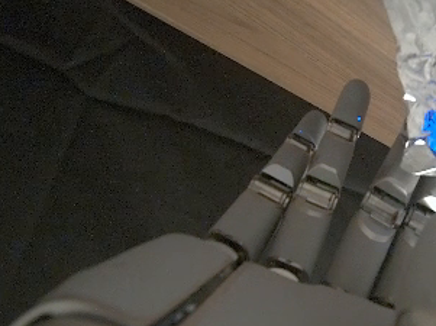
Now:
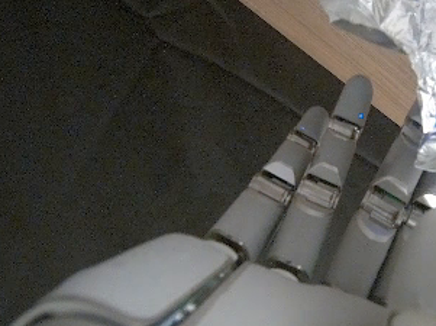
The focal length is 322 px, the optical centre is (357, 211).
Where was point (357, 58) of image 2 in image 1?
[339, 88]
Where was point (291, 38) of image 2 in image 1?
[253, 69]
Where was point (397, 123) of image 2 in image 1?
[385, 144]
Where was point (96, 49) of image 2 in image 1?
out of view
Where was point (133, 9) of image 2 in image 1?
[41, 62]
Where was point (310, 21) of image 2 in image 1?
[273, 49]
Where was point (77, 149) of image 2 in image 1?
[2, 260]
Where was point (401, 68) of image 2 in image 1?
[397, 99]
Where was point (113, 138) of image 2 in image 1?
[49, 234]
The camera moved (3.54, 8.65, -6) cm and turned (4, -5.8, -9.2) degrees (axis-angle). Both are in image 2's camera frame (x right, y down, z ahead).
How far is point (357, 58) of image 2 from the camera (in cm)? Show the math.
In image 1: (339, 88)
Lens distortion: small, but non-square pixels can throw off triangulation
Depth ≈ 42.1 cm
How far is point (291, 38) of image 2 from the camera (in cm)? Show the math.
In image 1: (253, 69)
Lens distortion: small, but non-square pixels can throw off triangulation
Depth ≈ 46.4 cm
